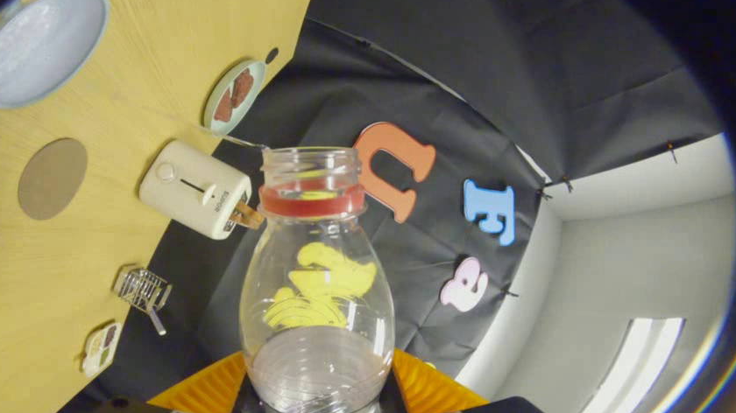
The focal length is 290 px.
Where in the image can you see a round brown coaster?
(52,178)

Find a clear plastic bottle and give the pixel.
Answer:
(317, 304)

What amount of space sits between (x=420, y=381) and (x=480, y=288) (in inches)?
54.01

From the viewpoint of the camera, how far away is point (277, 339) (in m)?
0.082

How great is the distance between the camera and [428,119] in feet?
3.570

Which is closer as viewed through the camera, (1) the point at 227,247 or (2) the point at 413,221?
(1) the point at 227,247

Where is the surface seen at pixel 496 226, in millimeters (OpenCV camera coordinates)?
(652, 96, 1352)

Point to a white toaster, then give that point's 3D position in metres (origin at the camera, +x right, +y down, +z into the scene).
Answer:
(196, 189), at (-0.255, -0.036, 0.379)

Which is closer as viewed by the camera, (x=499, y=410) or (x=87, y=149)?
(x=499, y=410)

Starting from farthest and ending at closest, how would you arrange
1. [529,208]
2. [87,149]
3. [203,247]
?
1. [529,208]
2. [203,247]
3. [87,149]

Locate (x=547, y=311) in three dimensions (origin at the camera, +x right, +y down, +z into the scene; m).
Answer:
(1.823, 1.074, 2.245)

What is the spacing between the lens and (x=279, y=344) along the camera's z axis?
3.20 inches

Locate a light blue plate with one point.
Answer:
(43, 45)

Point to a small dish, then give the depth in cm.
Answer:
(102, 348), 33.3 cm

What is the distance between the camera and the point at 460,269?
1.220 m

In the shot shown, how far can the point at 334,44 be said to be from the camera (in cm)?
90.2

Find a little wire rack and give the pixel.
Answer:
[144,289]

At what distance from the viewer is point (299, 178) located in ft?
0.274

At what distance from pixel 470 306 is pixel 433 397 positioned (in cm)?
136.7

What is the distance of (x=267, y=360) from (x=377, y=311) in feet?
0.143

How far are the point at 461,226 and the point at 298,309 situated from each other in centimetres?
122.0

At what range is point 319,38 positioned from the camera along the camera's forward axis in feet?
2.873

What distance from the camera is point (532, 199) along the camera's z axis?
1.548m
